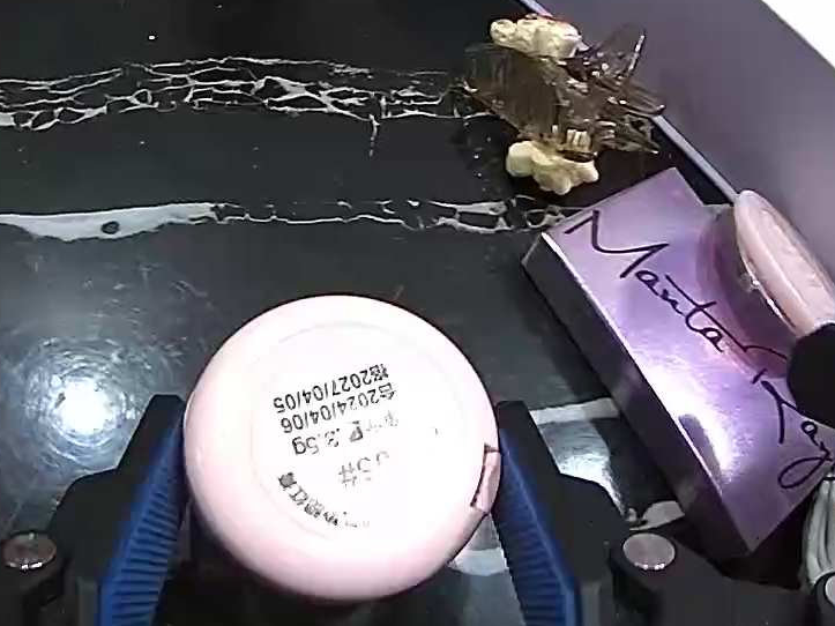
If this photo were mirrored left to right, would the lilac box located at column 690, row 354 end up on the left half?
yes
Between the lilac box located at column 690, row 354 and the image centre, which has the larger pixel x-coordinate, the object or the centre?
the object
